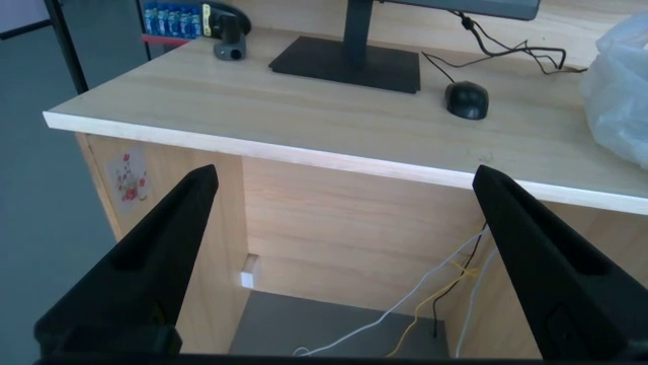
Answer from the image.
Q1. After mirroring the image left-to-right, is the black mouse on the left or right side?
A1. left

Q2. Which side edge of the image, left or right, would the black mouse reach first if pushed sideways along the shortest route out?
A2. right

Q3. Which border of the frame, right or left, lies furthest from the bag at (615, 80)?
A3. left

